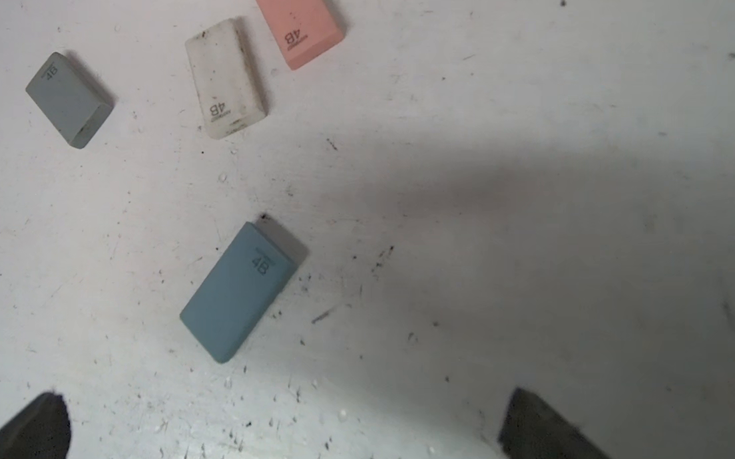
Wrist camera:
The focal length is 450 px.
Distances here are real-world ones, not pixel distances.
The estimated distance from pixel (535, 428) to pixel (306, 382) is 0.093 metres.
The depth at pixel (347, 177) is 0.176 metres.
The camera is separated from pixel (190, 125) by 0.187 metres.
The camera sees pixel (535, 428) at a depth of 0.098 metres.
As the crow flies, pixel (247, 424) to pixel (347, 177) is 0.095 metres.
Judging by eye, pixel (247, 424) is 0.173 metres from the camera.
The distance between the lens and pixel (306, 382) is 0.172 metres.
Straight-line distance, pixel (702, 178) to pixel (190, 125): 0.185 metres.
